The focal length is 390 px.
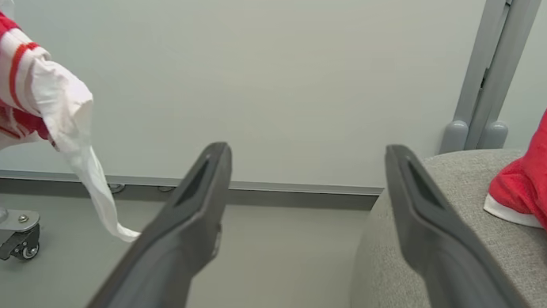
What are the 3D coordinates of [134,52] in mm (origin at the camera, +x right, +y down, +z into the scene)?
(-227, -166, 634)

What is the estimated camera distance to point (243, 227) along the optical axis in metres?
0.781

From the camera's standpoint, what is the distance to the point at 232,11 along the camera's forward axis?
1.919 ft

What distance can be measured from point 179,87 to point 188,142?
0.114 metres

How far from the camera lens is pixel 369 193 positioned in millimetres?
769

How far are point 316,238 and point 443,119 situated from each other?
0.323 meters

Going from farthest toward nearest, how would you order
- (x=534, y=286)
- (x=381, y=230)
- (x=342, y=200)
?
(x=342, y=200) > (x=381, y=230) > (x=534, y=286)

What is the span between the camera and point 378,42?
23.50 inches

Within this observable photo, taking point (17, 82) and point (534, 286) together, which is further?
point (534, 286)

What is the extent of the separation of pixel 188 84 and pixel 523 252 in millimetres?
537

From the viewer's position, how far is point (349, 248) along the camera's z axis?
2.422 feet

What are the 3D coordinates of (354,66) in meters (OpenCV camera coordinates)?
(0.133, -0.143, 0.623)

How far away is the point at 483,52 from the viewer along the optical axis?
1.955 feet

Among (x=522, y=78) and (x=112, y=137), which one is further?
(x=112, y=137)

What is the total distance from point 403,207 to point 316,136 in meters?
0.618

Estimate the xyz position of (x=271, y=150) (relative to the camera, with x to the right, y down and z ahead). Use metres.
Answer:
(-0.004, -0.008, 0.727)

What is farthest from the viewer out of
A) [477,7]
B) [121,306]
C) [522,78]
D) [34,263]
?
[34,263]

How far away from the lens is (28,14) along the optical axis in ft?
1.994

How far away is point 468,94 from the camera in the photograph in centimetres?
63.6

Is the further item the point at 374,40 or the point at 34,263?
the point at 34,263

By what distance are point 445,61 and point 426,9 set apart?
0.095 meters

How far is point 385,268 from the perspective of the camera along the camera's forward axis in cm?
36.3

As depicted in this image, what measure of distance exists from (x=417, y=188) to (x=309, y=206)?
0.744 m
